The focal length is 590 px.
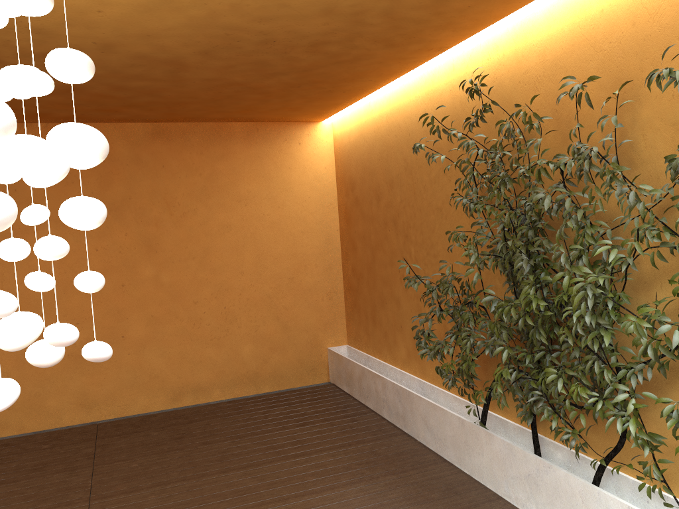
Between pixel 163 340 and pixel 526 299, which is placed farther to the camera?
pixel 163 340

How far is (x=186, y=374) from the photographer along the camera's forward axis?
247 inches

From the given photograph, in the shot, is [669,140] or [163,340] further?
[163,340]

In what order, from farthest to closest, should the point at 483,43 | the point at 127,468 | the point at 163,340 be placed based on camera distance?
the point at 163,340
the point at 127,468
the point at 483,43

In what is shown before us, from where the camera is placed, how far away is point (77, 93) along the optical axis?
4.67 m

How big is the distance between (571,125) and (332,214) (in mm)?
3788

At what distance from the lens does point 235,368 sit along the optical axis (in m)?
6.45

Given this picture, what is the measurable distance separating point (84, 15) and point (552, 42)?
2.56 meters

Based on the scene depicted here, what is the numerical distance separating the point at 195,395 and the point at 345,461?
2.40m

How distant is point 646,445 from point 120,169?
5202 millimetres

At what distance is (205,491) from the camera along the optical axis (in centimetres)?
415

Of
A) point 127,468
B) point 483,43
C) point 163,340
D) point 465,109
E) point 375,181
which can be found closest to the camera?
point 483,43

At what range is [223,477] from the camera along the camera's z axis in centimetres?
436

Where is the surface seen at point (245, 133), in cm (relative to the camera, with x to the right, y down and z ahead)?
(-102, -132, 642)

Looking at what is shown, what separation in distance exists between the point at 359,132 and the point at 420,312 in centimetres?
206

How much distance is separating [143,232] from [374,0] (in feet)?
12.6

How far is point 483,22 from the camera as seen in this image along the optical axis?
3.62 m

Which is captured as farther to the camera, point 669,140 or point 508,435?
point 508,435

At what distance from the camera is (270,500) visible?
395 centimetres

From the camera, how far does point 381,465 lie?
172 inches

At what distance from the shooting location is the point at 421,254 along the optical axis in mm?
5033

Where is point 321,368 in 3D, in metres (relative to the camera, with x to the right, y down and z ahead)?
(-0.21, 1.31, 6.80)

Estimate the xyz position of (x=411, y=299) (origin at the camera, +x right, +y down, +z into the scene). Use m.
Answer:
(0.65, 0.40, 5.27)
